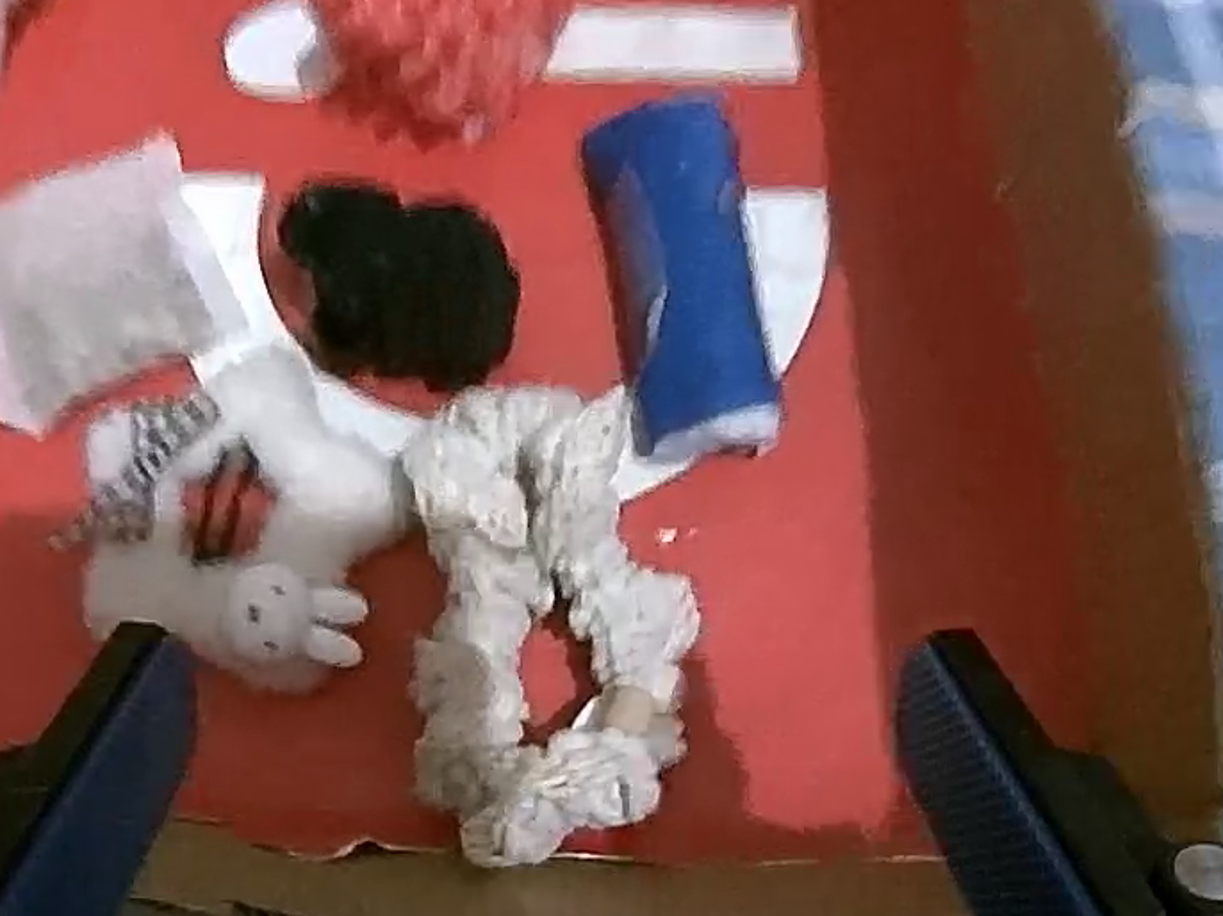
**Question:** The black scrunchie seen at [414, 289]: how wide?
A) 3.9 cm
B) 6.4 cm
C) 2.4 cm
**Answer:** A) 3.9 cm

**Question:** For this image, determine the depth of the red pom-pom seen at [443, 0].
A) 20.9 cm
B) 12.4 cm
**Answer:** A) 20.9 cm

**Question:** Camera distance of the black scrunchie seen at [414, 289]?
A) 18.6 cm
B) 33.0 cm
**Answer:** A) 18.6 cm

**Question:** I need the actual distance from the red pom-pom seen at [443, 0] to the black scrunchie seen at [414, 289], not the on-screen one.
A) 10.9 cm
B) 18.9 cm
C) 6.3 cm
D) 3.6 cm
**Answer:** C) 6.3 cm

